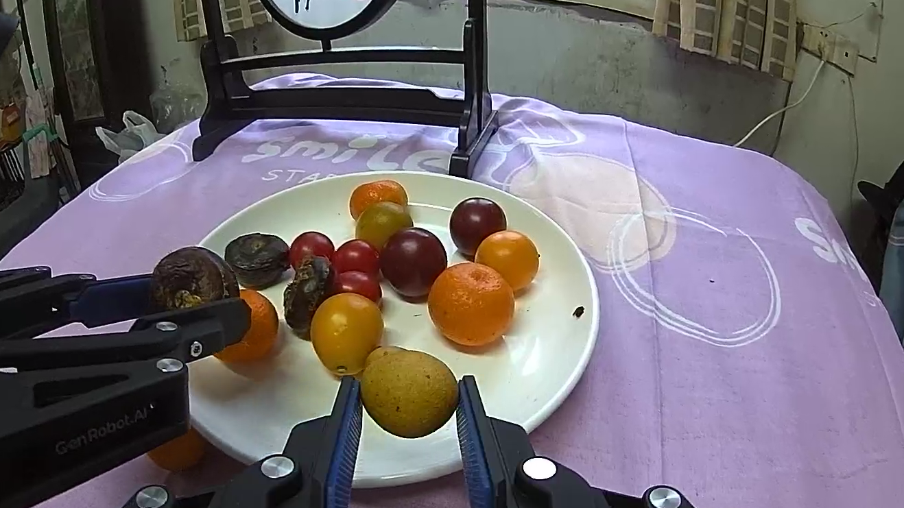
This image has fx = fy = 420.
Judging by the photo, is the larger yellow-orange fruit located at (470, 301) more to the left or more to the right than the dark wrinkled fruit located at (256, 256)?

right

Given a 10 centimeters finger opening, is the larger yellow-orange fruit located at (470, 301) too wide? Reply YES or NO.

NO

Measured against the white plate located at (249, 407), does the larger yellow-orange fruit located at (470, 301) sit left or right in the frame?

right

How far should the larger yellow-orange fruit located at (470, 301) move left/right, up/down and forward/back, in the camera's frame, to reach where the red tomato located at (352, 256) is? Measure in centimetres. A rough figure will do. Use signs: + is right and up and forward.

(-7, 3, 5)

To reach the larger yellow-orange fruit located at (470, 301), which vertical direction in the picture must the white plate located at (249, 407) travel?

up

Which direction in the image, down or up, should the white plate located at (249, 407) be moved toward the dark wrinkled fruit located at (256, 256)?

up

